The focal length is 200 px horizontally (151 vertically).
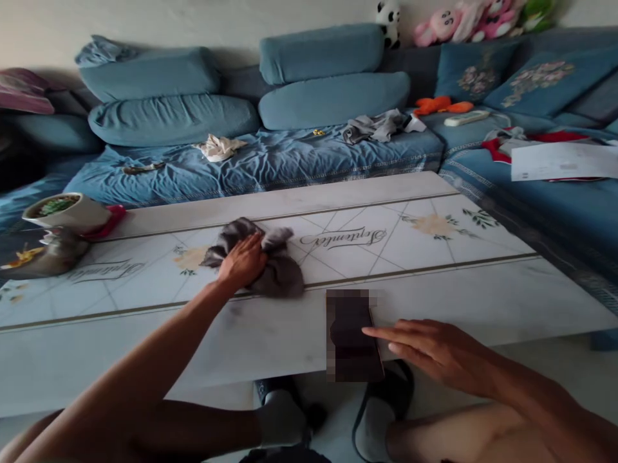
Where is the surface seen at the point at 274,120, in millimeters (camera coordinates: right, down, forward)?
(-208, -879, 1197)

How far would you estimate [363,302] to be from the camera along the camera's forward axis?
1.208 ft

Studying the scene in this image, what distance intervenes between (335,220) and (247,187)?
614 millimetres

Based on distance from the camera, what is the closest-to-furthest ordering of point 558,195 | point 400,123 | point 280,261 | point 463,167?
point 280,261
point 558,195
point 463,167
point 400,123

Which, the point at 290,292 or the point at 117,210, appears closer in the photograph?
the point at 290,292

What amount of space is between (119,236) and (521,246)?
106.5 cm

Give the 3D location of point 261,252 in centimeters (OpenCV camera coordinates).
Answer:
(-11.0, 6.4, 46.0)

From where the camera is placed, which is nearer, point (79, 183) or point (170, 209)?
point (170, 209)

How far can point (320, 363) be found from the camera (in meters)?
0.33

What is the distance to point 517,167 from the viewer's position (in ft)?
2.35

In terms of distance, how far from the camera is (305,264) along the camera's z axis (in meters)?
0.45

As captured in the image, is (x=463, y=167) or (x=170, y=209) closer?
(x=170, y=209)

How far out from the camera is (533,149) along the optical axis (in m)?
0.70

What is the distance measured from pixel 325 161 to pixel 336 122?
526 millimetres

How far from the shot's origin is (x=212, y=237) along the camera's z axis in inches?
21.53

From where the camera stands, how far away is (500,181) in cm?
74.8

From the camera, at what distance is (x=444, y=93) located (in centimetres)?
115.8

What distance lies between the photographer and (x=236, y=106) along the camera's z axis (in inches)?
42.77

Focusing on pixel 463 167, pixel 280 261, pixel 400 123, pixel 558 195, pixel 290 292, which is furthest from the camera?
pixel 400 123

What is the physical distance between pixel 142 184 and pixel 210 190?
302mm

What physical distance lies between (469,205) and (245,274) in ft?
2.03

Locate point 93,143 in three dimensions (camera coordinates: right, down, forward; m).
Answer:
(-1.267, -0.689, 1.194)

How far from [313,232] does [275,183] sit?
558 mm
